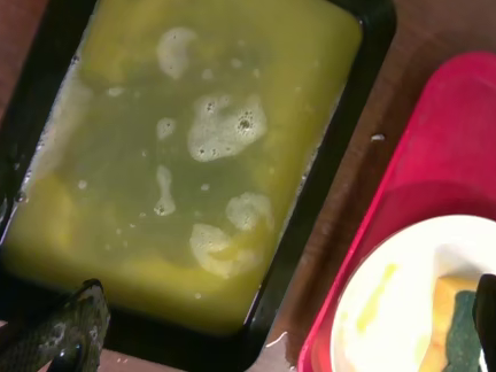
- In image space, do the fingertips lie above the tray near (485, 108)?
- No.
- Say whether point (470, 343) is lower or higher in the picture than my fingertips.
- In the picture, point (470, 343) appears lower than the fingertips.
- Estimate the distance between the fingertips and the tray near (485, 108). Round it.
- Around 27 centimetres, I'd say.
